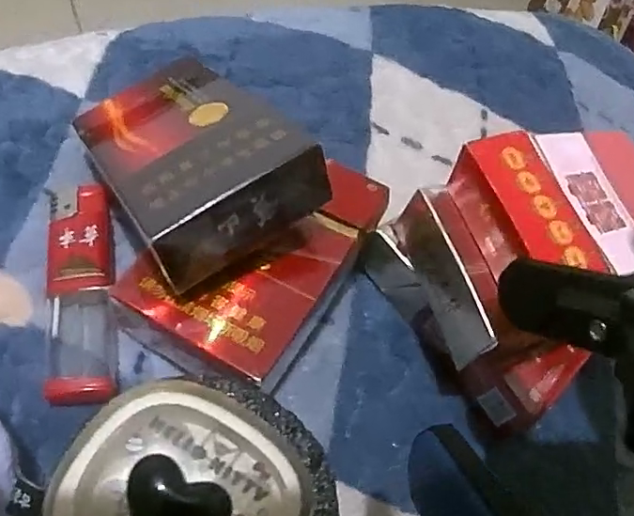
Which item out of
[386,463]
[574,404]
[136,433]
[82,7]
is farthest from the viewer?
[82,7]

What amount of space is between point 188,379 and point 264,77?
187 millimetres

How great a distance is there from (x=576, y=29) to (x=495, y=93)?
15.1 cm

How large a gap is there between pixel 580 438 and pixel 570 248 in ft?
0.299

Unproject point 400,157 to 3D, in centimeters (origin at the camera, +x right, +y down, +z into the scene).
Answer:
(3.8, -4.4, 25.5)

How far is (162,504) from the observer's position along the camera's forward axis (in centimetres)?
8.2

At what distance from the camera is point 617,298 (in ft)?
0.393

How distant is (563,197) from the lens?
6.73 inches

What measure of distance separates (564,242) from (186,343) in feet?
0.376

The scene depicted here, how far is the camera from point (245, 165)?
15.7cm

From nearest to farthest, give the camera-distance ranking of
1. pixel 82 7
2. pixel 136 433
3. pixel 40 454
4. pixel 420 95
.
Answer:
pixel 136 433 < pixel 40 454 < pixel 420 95 < pixel 82 7

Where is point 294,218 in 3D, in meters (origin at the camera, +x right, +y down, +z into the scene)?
(-0.007, -0.012, 0.170)

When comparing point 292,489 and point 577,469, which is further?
point 577,469

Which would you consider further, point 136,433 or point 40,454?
point 40,454

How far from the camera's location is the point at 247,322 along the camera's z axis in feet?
0.547

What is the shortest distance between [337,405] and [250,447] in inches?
3.74

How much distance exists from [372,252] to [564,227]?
7.2 centimetres

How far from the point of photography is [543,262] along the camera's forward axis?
0.470 ft

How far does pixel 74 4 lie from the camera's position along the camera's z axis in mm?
1065

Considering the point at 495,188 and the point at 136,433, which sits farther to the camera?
the point at 495,188

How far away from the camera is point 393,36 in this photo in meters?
0.304

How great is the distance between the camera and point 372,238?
20.6 cm

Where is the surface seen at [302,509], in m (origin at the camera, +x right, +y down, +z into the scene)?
(-0.001, 0.043, 0.093)
